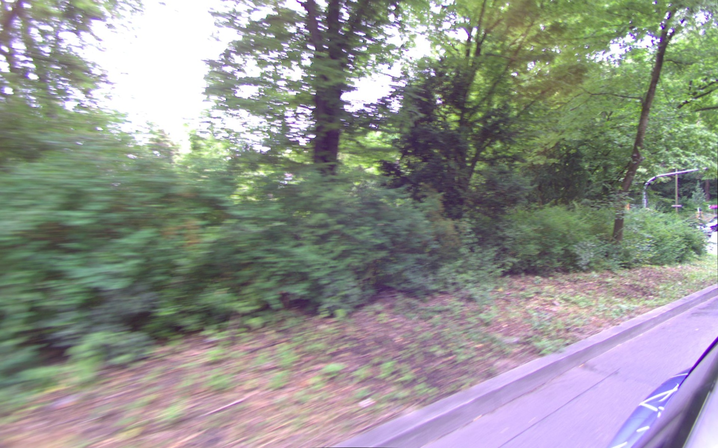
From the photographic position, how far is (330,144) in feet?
22.4

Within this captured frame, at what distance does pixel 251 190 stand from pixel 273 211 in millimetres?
382

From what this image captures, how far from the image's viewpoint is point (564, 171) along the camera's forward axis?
56.9ft

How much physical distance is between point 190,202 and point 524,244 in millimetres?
7123

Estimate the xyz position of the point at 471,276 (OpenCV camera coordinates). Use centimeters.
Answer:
(208, 97, 662)

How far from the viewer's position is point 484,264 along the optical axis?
7.25m

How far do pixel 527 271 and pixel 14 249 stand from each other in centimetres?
910

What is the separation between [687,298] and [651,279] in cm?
191

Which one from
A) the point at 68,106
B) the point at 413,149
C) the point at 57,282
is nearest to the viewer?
the point at 57,282

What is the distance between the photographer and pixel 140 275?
3446 mm

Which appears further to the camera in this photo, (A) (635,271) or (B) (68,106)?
(A) (635,271)

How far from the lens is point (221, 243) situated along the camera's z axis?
391 cm

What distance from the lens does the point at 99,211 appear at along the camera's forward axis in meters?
3.38

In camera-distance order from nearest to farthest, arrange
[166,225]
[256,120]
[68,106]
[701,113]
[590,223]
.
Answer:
[166,225] < [256,120] < [68,106] < [590,223] < [701,113]

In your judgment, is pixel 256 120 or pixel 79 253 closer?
pixel 79 253

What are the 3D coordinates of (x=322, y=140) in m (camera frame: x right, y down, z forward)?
(-0.59, -1.43, 6.98)

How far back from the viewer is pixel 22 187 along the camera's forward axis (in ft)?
10.7

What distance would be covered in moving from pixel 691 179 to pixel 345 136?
203 ft

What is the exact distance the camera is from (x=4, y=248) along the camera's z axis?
3025 millimetres

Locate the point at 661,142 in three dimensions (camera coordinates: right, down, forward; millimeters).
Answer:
(12088, -2925, 14593)

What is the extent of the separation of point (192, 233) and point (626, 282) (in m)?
8.76

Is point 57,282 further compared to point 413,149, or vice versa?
point 413,149

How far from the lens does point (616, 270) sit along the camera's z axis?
945 centimetres
